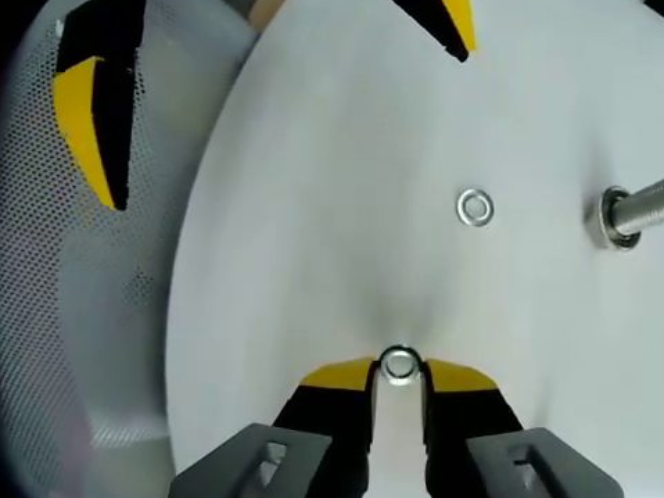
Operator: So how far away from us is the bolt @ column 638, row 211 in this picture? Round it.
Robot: In camera coordinates, the bolt @ column 638, row 211 has a depth of 8 cm.
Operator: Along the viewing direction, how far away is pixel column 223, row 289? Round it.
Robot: The depth of pixel column 223, row 289 is 15 cm.
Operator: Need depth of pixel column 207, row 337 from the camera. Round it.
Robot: The z-distance from the camera to pixel column 207, row 337 is 15 cm.
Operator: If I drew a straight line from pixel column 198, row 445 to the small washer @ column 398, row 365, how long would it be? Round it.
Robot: The segment joining pixel column 198, row 445 and the small washer @ column 398, row 365 has a length of 14 cm.
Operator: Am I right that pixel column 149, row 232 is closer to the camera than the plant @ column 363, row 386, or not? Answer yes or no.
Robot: I don't see the plant anywhere in the frame.
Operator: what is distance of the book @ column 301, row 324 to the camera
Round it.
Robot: I can't see the book here.
